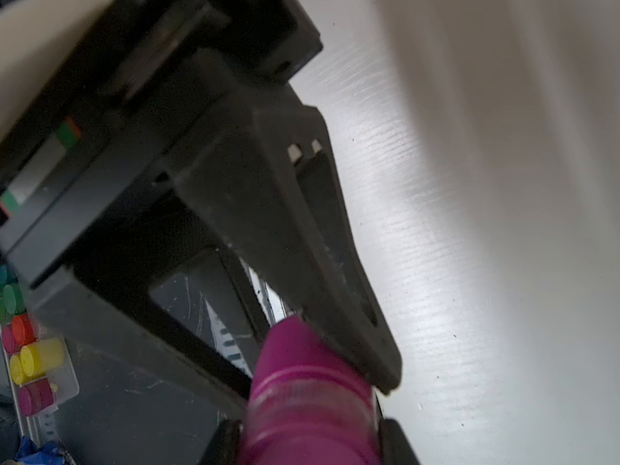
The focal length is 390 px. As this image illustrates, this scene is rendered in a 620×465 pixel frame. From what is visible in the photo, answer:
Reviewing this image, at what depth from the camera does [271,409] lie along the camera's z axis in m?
0.084

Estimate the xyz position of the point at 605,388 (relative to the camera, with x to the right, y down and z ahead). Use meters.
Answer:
(0.141, 0.069, 0.192)

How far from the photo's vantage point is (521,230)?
0.663ft

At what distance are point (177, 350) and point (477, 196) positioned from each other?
0.554 ft

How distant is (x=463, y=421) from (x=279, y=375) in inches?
7.05

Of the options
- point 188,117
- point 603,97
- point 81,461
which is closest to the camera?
point 188,117

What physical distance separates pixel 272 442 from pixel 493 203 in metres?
0.172

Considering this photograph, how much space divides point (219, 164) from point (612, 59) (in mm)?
190

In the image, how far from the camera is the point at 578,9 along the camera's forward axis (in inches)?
7.09

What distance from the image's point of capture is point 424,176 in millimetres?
222

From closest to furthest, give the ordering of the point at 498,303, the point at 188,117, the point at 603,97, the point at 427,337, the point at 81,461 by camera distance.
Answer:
the point at 188,117, the point at 603,97, the point at 498,303, the point at 427,337, the point at 81,461

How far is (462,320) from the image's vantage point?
22.1 cm

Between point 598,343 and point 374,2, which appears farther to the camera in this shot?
point 374,2

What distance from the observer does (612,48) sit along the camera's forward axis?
176 mm

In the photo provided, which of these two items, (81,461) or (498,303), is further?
(81,461)

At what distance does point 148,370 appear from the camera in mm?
109

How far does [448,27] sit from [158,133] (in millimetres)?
184

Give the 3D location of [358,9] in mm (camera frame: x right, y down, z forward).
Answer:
(29, -124, 231)

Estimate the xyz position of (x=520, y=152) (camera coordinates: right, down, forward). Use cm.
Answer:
(10.5, -3.8, 19.8)

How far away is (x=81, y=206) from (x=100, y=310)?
27 millimetres

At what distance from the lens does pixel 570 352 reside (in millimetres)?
197

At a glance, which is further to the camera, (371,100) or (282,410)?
(371,100)

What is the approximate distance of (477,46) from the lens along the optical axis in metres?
0.202
